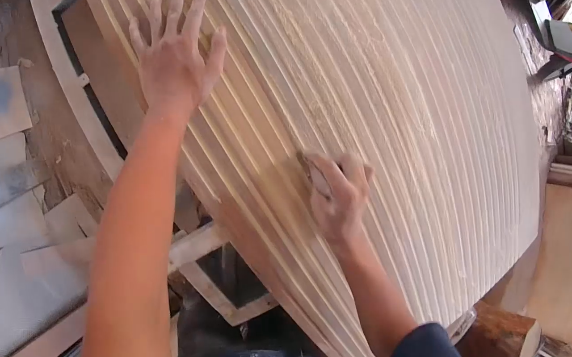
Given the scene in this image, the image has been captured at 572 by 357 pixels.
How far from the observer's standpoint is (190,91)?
0.293 metres

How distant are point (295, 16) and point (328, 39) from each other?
57 mm

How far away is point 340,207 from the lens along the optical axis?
339 millimetres

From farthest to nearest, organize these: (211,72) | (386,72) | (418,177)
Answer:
(418,177) > (386,72) > (211,72)

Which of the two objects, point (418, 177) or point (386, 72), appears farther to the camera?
point (418, 177)

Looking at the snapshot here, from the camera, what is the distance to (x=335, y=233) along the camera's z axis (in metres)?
0.353

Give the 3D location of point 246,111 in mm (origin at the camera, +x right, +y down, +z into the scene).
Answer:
(-52, -88, 353)

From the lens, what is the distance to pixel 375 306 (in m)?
0.341

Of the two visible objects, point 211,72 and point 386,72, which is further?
point 386,72

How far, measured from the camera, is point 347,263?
360 mm

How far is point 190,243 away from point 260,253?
0.117 m

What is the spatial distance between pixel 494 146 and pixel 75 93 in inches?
31.35

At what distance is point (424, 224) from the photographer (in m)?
0.461

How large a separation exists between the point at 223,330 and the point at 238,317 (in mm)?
108

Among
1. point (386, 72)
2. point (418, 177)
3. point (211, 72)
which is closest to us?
point (211, 72)

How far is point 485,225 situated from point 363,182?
412mm

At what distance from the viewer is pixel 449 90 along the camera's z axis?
0.399 metres

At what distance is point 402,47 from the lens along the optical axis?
36.5 cm

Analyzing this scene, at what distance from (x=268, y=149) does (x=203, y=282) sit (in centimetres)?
28.7

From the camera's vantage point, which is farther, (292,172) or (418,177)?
(418,177)

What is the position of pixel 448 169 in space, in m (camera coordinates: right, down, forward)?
(0.298, -0.013, 0.440)

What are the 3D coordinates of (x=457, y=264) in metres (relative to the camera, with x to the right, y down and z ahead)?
(0.391, 0.200, 0.517)

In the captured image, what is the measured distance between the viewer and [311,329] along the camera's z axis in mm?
480
